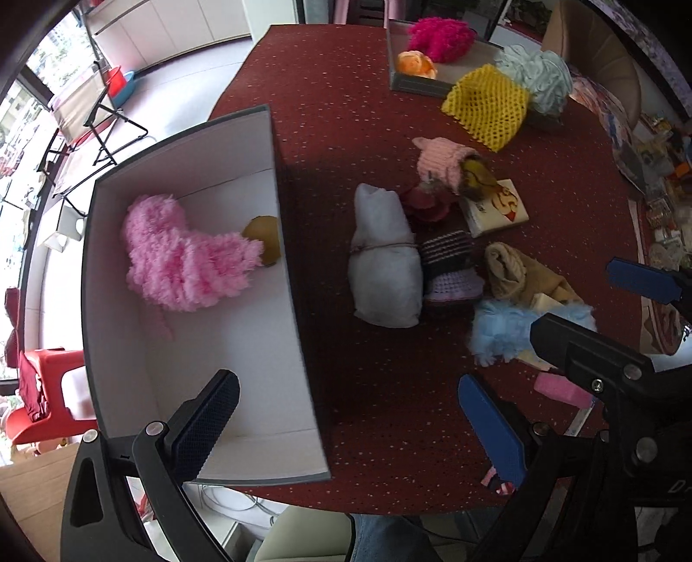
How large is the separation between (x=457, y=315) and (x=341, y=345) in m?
0.12

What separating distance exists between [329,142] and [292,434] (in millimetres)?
313

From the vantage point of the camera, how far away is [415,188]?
229mm

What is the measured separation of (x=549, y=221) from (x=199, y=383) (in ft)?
1.49

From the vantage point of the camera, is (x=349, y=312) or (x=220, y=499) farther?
(x=220, y=499)

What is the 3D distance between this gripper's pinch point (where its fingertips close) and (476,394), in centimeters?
6.5

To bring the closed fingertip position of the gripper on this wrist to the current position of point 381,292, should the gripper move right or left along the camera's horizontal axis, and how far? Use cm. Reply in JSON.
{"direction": "right", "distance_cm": 2.5}

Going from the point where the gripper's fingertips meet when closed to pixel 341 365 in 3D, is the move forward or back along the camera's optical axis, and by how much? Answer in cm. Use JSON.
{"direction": "forward", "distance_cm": 11.1}

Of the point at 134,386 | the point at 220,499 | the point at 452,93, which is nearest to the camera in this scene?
the point at 134,386

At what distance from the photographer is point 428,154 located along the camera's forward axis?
0.22 m

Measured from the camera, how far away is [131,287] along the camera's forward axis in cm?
19.0

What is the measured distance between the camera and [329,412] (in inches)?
8.96

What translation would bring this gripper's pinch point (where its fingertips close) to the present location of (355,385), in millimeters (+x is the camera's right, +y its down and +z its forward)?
(7, 49, 109)

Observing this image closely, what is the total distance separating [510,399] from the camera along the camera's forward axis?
0.24 meters

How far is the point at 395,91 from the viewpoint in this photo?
0.28 meters

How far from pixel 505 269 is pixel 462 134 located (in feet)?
0.61

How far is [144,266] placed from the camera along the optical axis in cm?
17.9

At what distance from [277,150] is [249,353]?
18.4 cm

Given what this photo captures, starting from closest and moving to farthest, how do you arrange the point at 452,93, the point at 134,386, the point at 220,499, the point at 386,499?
the point at 134,386
the point at 386,499
the point at 452,93
the point at 220,499

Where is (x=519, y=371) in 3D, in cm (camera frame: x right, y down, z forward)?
(18.7, 8.4, 24.1)

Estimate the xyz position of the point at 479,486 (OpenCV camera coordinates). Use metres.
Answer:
(0.152, 0.221, 0.223)

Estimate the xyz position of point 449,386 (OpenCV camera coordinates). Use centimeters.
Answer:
(9.9, 9.0, 24.0)

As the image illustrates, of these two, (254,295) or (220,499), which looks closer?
(254,295)

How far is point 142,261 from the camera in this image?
0.584 ft

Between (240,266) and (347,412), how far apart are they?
16.5 cm

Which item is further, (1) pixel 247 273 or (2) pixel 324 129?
(2) pixel 324 129

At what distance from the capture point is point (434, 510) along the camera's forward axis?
0.721 ft
